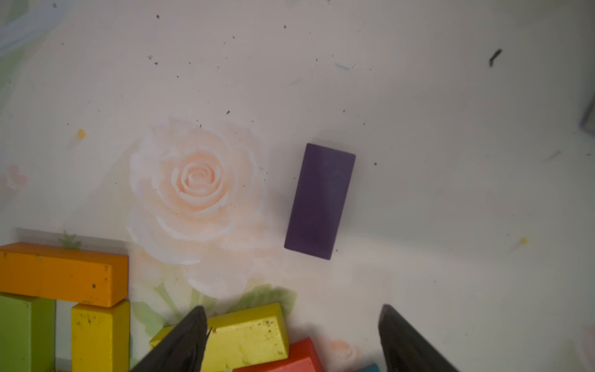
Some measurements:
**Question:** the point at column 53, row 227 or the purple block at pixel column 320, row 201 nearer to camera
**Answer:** purple block at pixel column 320, row 201

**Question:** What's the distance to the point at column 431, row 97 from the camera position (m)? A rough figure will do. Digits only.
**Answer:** 0.13

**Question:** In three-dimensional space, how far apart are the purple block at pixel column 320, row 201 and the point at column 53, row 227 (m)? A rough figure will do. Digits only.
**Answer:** 0.20

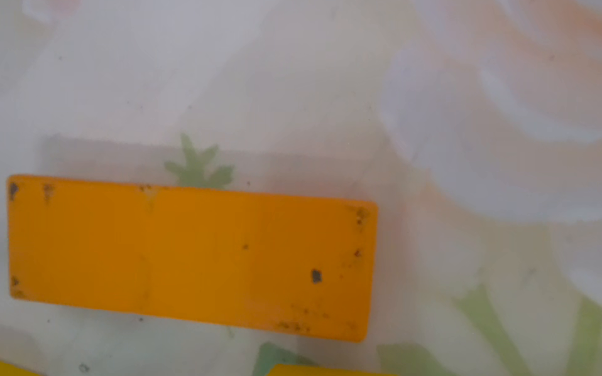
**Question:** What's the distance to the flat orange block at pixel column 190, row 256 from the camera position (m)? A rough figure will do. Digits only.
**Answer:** 0.10

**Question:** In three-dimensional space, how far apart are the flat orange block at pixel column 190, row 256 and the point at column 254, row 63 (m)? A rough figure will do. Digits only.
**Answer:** 0.05

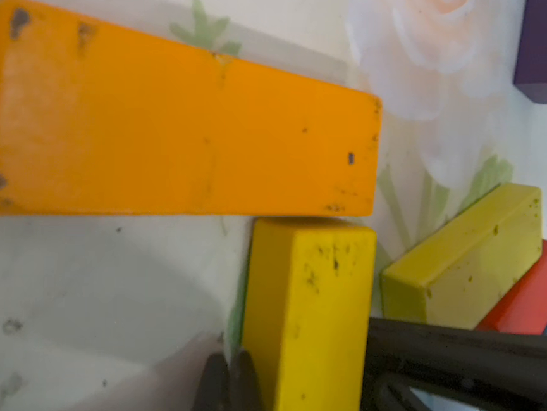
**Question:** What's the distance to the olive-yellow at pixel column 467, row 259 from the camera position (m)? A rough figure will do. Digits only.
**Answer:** 0.15

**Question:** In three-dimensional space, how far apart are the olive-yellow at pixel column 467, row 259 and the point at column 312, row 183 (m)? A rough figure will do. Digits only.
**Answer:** 0.08

